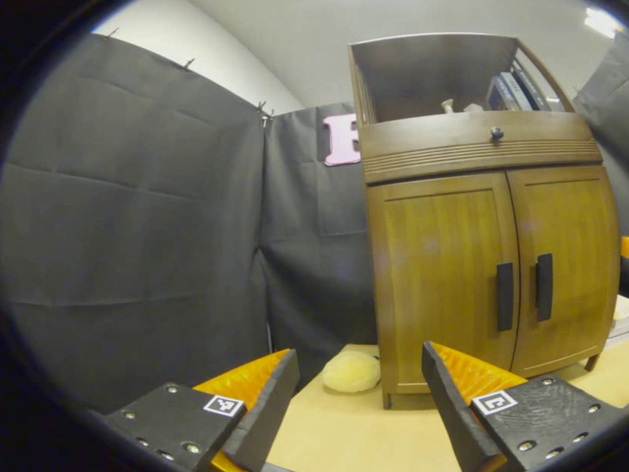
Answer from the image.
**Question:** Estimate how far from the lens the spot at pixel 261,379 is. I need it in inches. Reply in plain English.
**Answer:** In this image, the depth of the spot at pixel 261,379 is roughly 3.8in.

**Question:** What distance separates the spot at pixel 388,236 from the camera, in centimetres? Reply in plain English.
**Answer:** From the lens, the spot at pixel 388,236 is about 32.1cm away.

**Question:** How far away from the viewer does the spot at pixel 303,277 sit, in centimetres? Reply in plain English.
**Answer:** Measured from the camera, the spot at pixel 303,277 is 77.6cm away.

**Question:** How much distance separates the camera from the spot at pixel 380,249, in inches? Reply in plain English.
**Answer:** The spot at pixel 380,249 has a depth from the camera of 12.8in.

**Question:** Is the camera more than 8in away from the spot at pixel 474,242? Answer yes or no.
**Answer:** yes

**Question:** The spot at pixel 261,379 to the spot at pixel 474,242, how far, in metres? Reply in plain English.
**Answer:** From the spot at pixel 261,379 to the spot at pixel 474,242 it is 0.307m.

